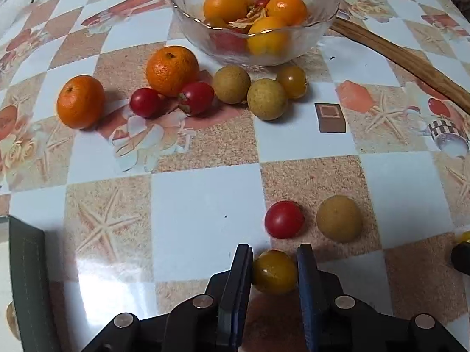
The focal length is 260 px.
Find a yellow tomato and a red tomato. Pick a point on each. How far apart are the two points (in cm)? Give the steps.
Yellow tomato: pixel (273, 43), depth ≈ 14.8 cm
Red tomato: pixel (285, 219), depth ≈ 13.0 cm
Gap in the image plane ≈ 10.7 cm
Depth gap = 14.8 − 13.0 = 1.8 cm
Distance = √(gap in the image plane² + depth gap²) = √(10.7² + 1.8²) = 10.9 cm
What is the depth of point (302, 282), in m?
0.091
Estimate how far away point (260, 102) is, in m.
0.149
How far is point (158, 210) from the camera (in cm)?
13.7
